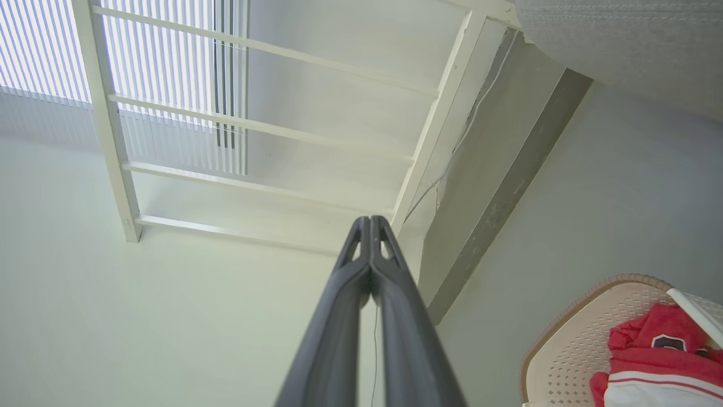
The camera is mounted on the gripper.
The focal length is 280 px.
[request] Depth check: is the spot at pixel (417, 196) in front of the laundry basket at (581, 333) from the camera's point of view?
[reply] No.
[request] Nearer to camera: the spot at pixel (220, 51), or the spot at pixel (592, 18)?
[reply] The spot at pixel (592, 18).
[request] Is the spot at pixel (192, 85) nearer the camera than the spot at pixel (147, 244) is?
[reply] Yes.
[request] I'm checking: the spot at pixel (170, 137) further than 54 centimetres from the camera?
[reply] Yes.
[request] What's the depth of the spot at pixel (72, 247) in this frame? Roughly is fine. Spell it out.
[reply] Eighty-six centimetres.
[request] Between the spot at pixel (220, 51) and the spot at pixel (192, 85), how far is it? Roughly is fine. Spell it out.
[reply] Thirteen centimetres.
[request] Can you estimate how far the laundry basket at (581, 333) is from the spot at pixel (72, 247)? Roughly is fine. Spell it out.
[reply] One hundred thirty-five centimetres.
